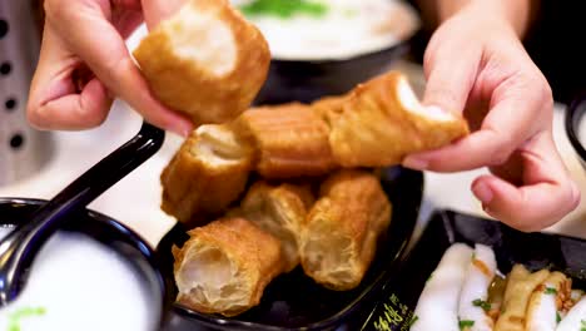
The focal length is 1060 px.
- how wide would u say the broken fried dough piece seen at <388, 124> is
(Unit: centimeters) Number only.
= 5.1
